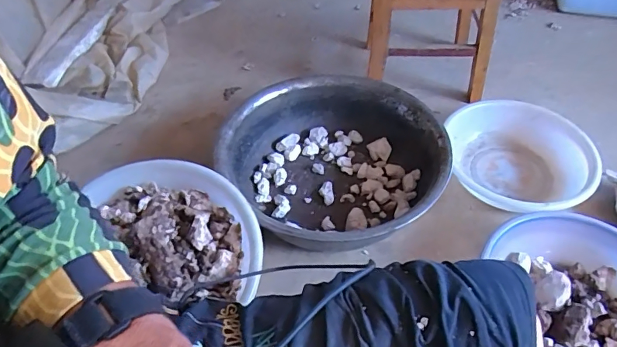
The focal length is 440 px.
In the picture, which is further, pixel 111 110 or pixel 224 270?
pixel 111 110

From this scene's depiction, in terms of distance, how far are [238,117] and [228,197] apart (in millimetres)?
263

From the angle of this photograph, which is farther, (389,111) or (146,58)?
(146,58)

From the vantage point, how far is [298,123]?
1041mm

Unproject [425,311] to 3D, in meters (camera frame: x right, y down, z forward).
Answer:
(0.092, 0.108, 0.348)

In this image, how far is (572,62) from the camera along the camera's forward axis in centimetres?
122.9

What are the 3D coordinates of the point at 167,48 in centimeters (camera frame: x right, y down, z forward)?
(-41.1, -37.1, 132.4)

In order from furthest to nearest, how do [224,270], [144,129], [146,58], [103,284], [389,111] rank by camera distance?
[146,58], [144,129], [389,111], [224,270], [103,284]

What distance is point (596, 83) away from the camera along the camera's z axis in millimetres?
1150

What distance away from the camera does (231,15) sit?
4.850 feet

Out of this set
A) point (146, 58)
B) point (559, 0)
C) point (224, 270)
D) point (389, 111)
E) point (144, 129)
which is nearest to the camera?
point (224, 270)

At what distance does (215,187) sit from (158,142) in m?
0.472

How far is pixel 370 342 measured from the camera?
338 mm

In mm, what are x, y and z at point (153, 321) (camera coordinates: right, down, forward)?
(-86, 82, 257)

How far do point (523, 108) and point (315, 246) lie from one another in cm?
58.1

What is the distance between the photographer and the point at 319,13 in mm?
1548

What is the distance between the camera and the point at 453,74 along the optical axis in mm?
1195

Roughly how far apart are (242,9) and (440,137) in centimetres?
94.7

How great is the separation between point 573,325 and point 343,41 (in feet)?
3.199

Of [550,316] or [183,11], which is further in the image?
[183,11]

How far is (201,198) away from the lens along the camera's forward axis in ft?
2.361

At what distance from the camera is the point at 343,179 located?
0.962 m

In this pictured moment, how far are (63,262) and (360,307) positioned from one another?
213mm
